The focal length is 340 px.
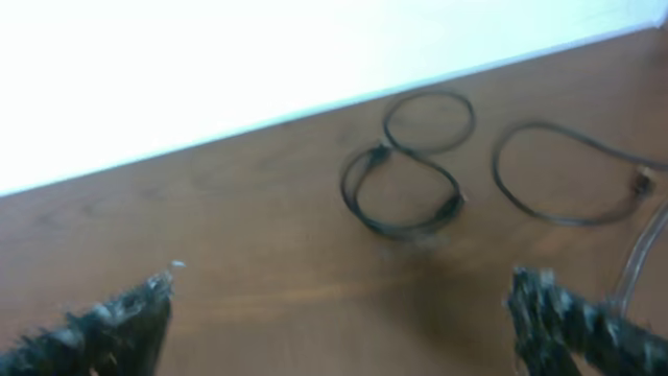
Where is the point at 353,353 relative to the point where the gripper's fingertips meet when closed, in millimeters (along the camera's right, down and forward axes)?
(22, 126, 230)

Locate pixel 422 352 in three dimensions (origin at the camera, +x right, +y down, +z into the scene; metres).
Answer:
(0.085, 0.154, 0.313)

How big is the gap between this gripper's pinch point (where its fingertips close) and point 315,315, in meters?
0.281

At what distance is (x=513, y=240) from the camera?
1.205 feet

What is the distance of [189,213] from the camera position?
49.6 cm

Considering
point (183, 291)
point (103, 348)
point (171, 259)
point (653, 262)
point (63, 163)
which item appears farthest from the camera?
point (63, 163)

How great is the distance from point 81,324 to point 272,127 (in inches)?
21.50

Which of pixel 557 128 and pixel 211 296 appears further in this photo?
pixel 557 128

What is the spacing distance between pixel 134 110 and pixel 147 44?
0.123 metres

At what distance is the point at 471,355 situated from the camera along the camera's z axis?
303 millimetres

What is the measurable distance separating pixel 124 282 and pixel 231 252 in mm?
145

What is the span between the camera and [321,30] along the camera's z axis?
510mm

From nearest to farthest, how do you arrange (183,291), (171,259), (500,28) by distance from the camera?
(183,291) → (171,259) → (500,28)

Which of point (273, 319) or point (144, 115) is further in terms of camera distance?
point (144, 115)

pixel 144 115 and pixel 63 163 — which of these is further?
pixel 63 163

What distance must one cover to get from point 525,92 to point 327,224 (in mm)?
376

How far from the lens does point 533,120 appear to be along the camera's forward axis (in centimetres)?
48.1

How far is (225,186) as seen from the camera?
518mm

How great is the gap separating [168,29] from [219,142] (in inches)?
7.51

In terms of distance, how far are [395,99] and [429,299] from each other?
35.2 centimetres

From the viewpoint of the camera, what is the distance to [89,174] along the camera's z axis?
613 millimetres

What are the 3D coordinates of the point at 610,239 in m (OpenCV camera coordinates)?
(0.289, 0.055, 0.347)

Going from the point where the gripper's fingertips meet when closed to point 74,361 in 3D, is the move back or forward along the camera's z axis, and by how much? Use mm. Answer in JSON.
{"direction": "back", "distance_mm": 34}

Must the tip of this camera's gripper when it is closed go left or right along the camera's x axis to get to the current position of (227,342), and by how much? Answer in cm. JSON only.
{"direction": "left", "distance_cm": 11.0}

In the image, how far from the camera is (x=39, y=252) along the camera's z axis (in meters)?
0.506

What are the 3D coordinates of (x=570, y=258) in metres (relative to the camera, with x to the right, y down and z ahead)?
(0.244, 0.074, 0.342)

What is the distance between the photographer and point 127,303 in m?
0.076
